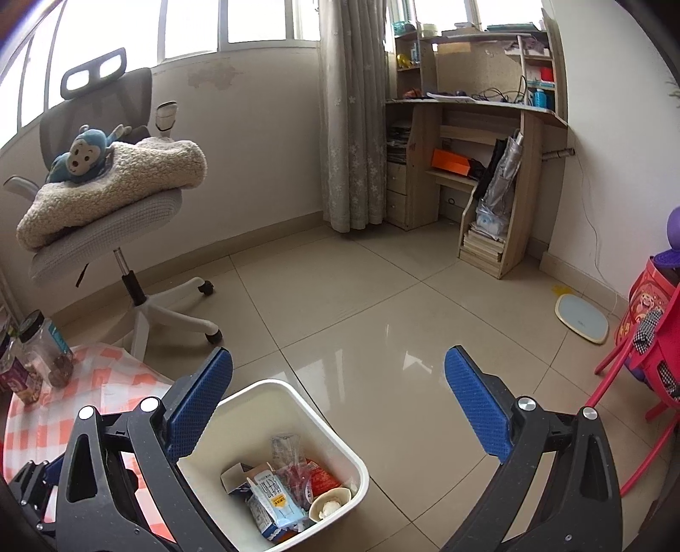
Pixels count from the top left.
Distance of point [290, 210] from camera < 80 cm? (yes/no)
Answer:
no
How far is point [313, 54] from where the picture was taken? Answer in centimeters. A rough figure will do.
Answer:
That's 102 cm.
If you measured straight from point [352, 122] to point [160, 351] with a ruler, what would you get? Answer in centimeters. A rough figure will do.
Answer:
The distance is about 122 cm.
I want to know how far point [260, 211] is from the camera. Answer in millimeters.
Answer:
1303 mm, roughly.
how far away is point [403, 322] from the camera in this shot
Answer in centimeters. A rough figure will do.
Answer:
The camera is 83 cm from point [403, 322].
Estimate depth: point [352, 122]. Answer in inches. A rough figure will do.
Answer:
Estimated at 41 in.
